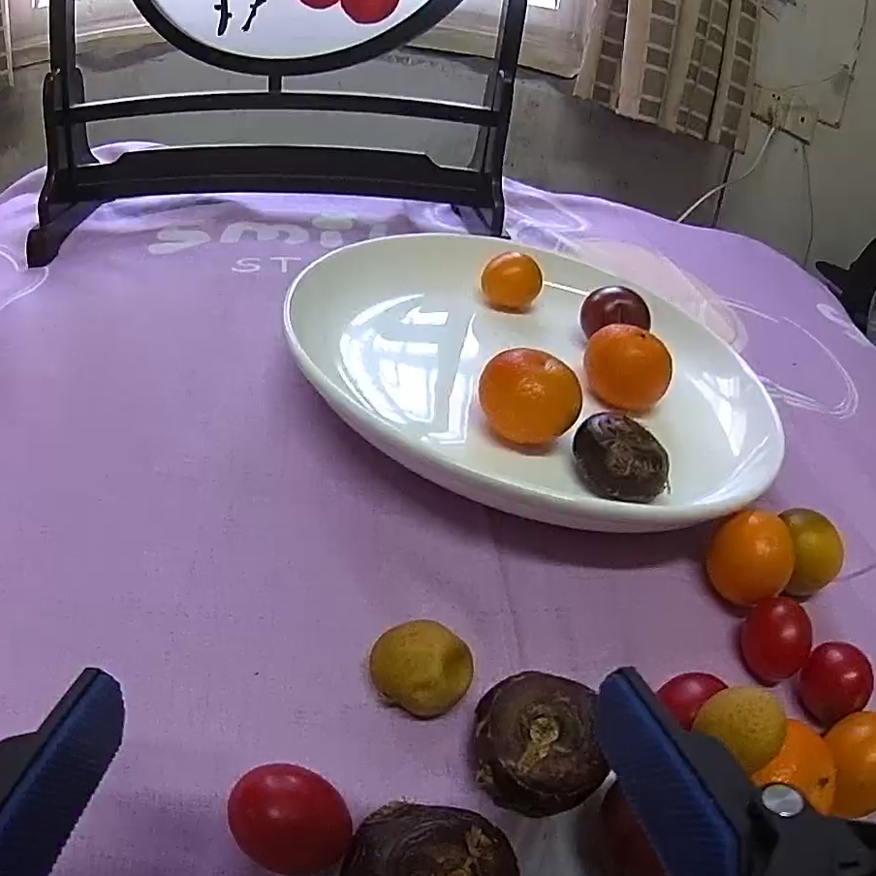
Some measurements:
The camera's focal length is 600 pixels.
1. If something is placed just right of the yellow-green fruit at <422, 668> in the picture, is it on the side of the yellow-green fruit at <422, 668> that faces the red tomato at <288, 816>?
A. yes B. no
B
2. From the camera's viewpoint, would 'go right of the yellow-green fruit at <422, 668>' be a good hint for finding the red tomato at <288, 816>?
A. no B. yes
A
